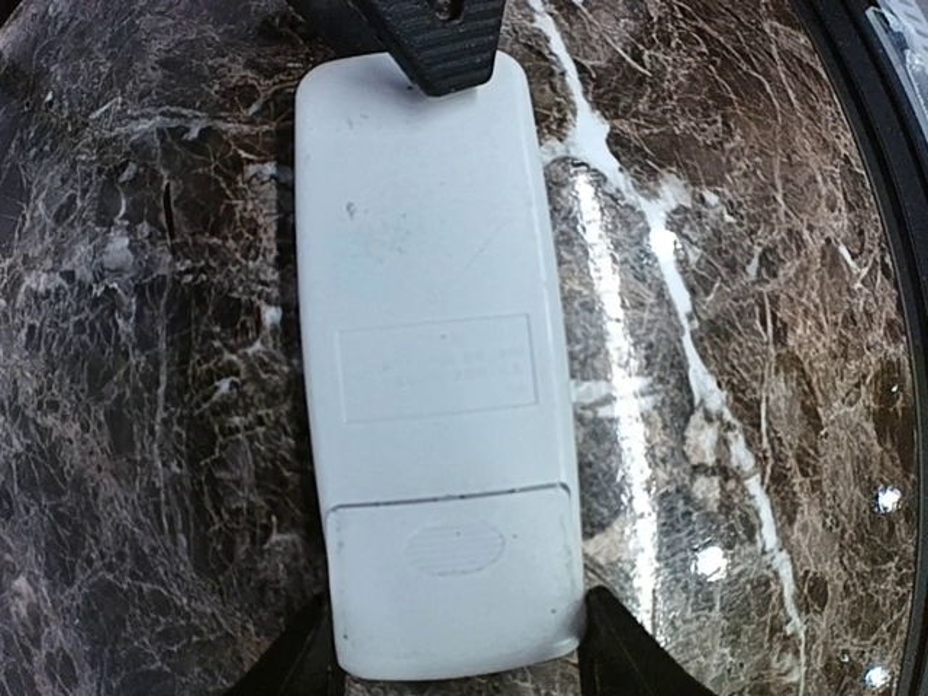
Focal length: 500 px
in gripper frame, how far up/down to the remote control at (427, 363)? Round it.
The up/down move of the end effector in its own frame that lines it up with the remote control at (427, 363) is 2 in up.
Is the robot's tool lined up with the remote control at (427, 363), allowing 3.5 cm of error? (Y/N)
N
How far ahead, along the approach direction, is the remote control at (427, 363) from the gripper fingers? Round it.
Moving straight along its axis, the tool tip reaches the level of the remote control at (427, 363) after 1 in.
